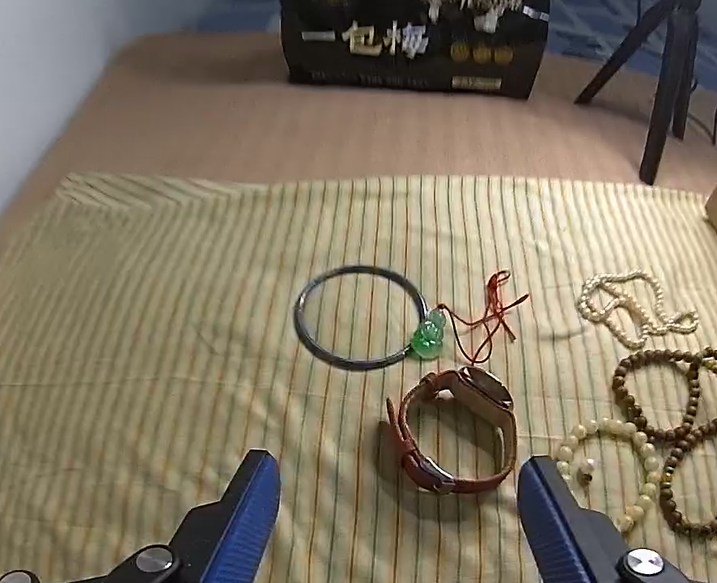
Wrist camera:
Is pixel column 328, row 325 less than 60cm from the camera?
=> Yep
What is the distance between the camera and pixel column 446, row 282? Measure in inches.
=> Around 11in
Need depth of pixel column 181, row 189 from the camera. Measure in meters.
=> Around 0.34m
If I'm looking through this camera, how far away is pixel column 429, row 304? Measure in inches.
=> Around 11in
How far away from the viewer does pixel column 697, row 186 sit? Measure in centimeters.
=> Around 37cm
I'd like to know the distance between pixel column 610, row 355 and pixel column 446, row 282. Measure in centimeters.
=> Around 10cm
